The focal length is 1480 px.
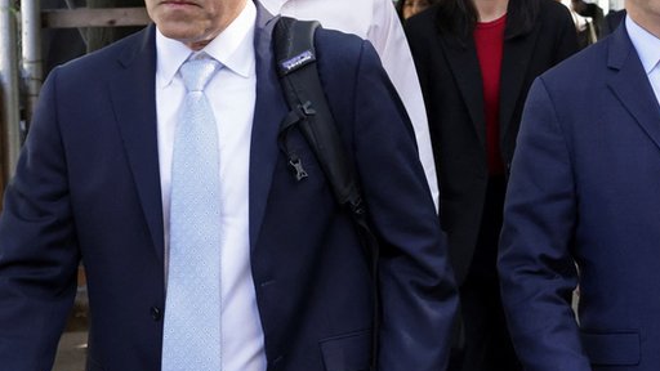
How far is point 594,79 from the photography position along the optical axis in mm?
3285

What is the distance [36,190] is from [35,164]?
54 millimetres

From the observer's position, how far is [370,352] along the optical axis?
2918mm

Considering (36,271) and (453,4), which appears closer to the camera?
(36,271)

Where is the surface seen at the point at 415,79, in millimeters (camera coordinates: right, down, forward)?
(260, -324, 4505)

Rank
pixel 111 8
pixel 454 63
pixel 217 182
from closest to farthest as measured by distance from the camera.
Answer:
pixel 217 182 → pixel 454 63 → pixel 111 8

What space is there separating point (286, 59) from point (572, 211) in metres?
0.76

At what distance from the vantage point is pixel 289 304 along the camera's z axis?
110 inches

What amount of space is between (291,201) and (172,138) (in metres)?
0.26

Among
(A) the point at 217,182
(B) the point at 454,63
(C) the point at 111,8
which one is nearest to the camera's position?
(A) the point at 217,182

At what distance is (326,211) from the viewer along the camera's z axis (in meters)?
2.90

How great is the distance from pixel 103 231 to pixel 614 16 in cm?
309

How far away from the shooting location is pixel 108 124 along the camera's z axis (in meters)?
2.89

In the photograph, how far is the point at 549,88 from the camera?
3.32m

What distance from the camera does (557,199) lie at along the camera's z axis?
126 inches

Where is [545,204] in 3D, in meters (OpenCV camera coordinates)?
(0.47, 0.04, 3.21)

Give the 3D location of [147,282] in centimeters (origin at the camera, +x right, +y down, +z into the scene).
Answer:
(-34, 18, 284)

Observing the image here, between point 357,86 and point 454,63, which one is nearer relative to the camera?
point 357,86

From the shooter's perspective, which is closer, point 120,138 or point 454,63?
point 120,138

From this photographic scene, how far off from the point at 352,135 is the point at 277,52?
0.22m

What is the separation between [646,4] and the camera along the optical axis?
3.28 meters

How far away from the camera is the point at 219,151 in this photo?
112 inches

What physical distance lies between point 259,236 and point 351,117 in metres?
0.32
